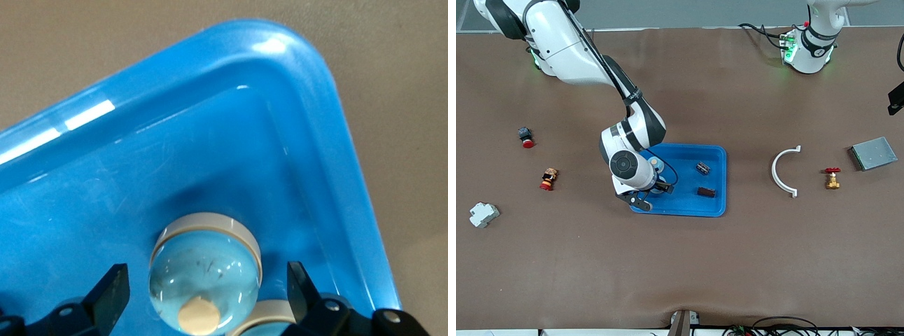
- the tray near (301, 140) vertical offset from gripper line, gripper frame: 7.7 cm up.
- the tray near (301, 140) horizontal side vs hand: Right.
